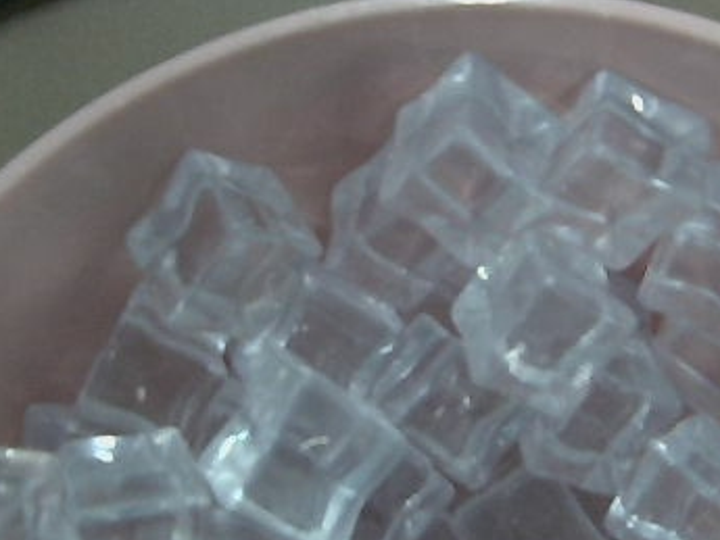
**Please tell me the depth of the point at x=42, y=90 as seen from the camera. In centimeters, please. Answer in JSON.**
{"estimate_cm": 26}

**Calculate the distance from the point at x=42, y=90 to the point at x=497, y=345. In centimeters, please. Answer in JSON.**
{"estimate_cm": 16}

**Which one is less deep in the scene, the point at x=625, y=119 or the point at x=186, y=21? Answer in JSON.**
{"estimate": "point at x=625, y=119"}

